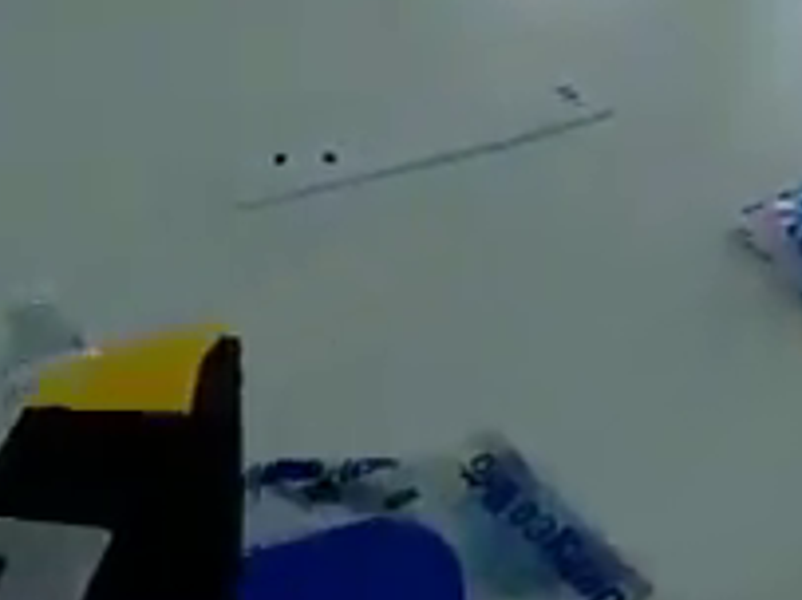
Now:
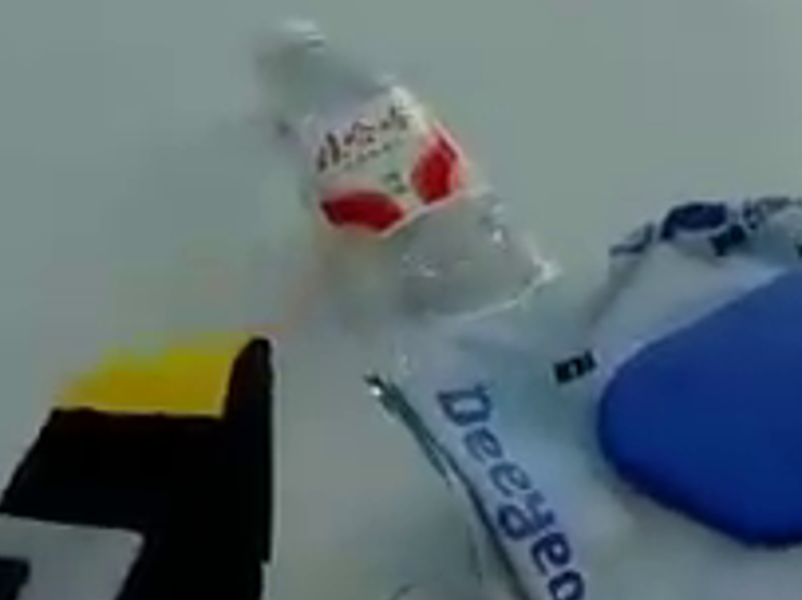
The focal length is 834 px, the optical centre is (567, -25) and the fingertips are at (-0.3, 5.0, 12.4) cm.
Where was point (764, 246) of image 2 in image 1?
[353, 497]
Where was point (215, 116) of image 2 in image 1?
out of view
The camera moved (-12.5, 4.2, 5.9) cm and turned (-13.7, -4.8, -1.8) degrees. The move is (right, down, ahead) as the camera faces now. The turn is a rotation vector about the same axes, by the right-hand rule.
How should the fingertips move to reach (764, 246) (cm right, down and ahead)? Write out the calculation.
Same point in image 1: (353, 497)
Lens distortion: too large to triangulate
Depth: about 25.5 cm
Right of the camera: about 6.4 cm
Down from the camera: about 8.8 cm
Offset = (right, down, depth) - fingertips = (6.4, 8.8, 25.5) - (-0.3, 5.0, 12.4) = (6.7, 3.8, 13.1) cm
Would closing now pinch that exact spot? no
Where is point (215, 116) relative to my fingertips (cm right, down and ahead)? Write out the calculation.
Same point in image 1: out of view, so can't triangulate
Depth: about 31.9 cm
Right of the camera: about -14.5 cm
Down from the camera: about 5.8 cm
Offset = (right, down, depth) - fingertips = (-14.5, 5.8, 31.9) - (-0.3, 5.0, 12.4) = (-14.2, 0.8, 19.5) cm
Would closing now pinch that exact spot? no
